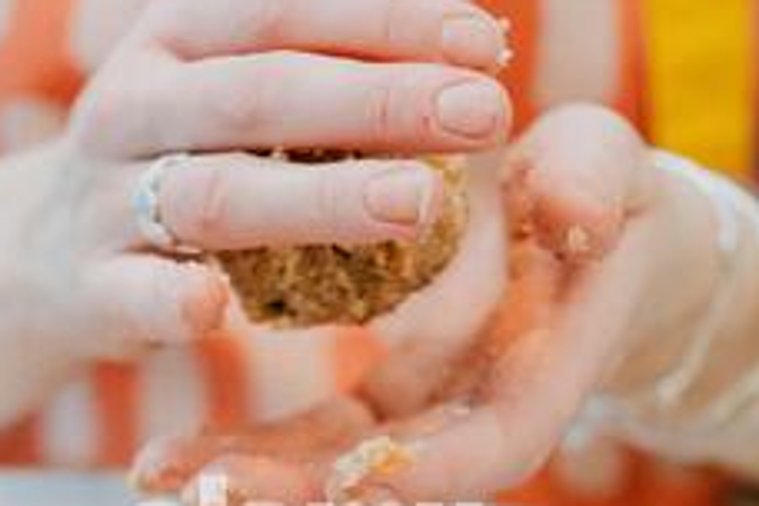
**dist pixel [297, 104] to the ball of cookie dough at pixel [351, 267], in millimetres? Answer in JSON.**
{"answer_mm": 38}

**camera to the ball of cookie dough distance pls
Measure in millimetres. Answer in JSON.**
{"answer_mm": 617}

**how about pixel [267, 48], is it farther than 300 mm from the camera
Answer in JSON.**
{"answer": true}

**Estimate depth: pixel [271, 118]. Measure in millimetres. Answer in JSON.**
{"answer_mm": 598}

